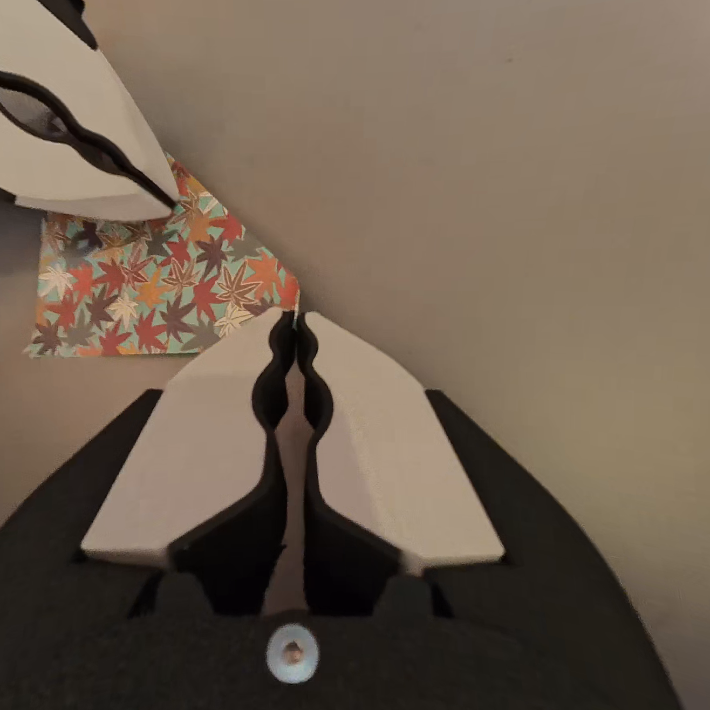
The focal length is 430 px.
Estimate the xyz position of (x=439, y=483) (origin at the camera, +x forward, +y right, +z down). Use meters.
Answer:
(0.077, 0.014, 0.022)

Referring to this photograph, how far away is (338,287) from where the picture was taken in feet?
0.546

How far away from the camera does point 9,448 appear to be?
0.169 meters

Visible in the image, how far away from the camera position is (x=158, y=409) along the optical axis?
8.3 cm

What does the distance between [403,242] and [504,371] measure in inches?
2.32

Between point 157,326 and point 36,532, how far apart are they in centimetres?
12.5

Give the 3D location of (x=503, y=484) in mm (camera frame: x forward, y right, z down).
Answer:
(78, 24, 22)

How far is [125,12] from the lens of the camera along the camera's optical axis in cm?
20.9

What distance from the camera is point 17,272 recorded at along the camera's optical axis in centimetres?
18.7

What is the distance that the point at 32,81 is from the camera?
0.128m

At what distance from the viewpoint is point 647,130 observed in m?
0.164

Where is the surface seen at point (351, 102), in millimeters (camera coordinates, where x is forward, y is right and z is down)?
(181, -3, -105)

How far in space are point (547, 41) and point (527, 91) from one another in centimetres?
2.2

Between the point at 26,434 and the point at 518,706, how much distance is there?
0.200 meters

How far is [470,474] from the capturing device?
0.259ft

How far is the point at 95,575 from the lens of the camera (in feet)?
0.183
